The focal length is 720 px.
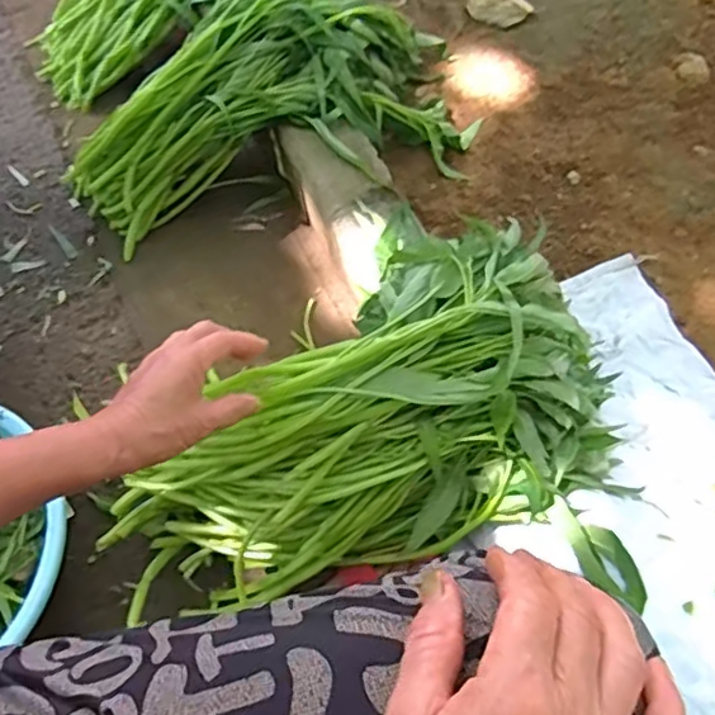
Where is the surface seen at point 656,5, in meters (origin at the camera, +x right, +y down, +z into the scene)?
(0.410, -0.483, 0.992)

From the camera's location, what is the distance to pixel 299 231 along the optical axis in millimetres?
934

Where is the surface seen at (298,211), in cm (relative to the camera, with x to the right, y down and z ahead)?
(-7.7, -19.1, 94.5)

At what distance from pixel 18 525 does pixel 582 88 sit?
84.6 cm

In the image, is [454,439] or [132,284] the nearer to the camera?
[454,439]

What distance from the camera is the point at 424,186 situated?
35.65 inches

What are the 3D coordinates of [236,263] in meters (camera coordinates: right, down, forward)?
(-0.154, -0.120, 0.919)

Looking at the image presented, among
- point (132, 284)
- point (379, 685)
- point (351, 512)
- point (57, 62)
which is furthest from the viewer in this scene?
point (57, 62)

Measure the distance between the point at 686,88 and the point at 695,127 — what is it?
0.206 feet

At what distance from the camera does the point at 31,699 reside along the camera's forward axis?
31.5 centimetres

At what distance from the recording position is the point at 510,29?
100.6cm

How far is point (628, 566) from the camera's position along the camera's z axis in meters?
0.60

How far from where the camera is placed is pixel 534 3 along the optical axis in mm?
1015

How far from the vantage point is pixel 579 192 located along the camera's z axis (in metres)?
0.89

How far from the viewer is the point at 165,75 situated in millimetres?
855

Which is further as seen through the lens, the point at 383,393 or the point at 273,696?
the point at 383,393

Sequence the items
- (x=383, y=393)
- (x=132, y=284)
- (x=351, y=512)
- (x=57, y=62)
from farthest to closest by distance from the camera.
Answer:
(x=57, y=62)
(x=132, y=284)
(x=351, y=512)
(x=383, y=393)

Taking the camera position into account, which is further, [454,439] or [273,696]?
[454,439]

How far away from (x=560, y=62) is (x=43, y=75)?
727 mm

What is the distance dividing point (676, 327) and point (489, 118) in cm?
36.7

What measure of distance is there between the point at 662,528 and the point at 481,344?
0.25 meters

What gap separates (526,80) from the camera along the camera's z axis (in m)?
0.97

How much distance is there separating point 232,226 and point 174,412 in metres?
0.52
